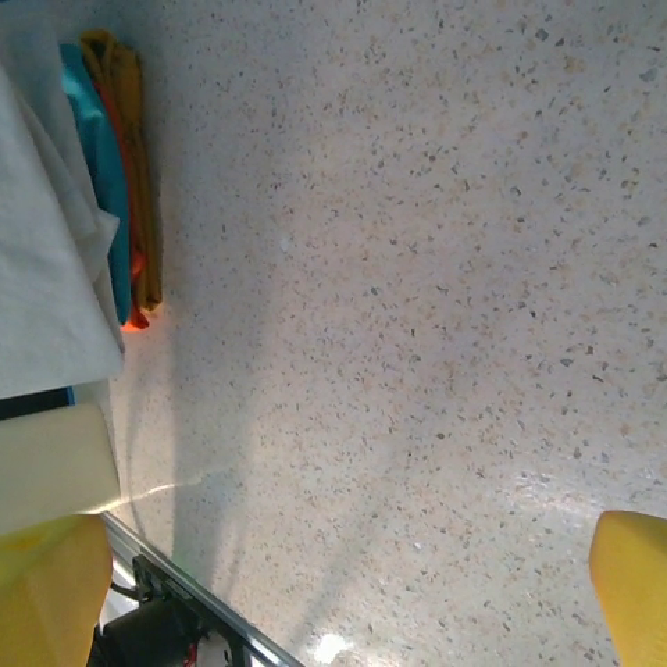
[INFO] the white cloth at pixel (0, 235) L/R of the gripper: Left
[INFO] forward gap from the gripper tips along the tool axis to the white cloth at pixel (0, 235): 226 millimetres
